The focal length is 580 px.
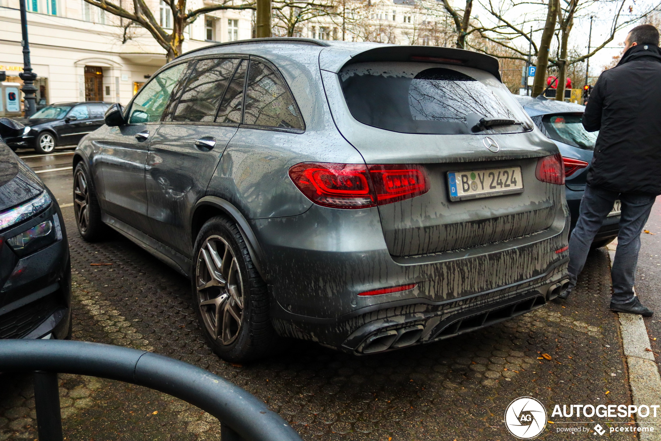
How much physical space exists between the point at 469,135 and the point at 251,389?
1.65 m

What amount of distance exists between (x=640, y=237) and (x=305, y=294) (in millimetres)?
5324

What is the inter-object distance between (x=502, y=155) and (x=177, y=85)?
241 cm

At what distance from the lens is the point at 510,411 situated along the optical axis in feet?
9.08

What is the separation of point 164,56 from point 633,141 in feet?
122

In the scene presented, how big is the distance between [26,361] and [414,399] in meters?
2.01

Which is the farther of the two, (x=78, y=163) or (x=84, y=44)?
(x=84, y=44)

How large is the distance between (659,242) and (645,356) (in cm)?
397

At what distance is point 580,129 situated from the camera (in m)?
5.38

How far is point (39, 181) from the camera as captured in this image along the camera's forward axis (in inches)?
121

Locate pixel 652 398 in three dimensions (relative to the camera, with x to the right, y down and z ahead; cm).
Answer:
(162, 89, 293)

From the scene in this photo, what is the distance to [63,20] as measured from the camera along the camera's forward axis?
32469 mm

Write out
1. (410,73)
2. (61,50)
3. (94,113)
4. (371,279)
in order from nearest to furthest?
(371,279)
(410,73)
(94,113)
(61,50)

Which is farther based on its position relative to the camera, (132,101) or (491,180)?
(132,101)

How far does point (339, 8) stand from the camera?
34.1 meters

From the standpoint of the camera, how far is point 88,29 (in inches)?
1332

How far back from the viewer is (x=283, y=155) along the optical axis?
274 cm

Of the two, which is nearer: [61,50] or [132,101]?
[132,101]

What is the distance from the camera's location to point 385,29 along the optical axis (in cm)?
4197

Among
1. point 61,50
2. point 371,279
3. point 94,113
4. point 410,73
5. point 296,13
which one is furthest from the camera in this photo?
point 296,13

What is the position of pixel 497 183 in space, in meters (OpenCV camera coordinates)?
(0.84, -0.19, 2.91)

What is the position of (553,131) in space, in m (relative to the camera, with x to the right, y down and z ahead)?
(2.00, -0.80, 5.21)

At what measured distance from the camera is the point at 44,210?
111 inches
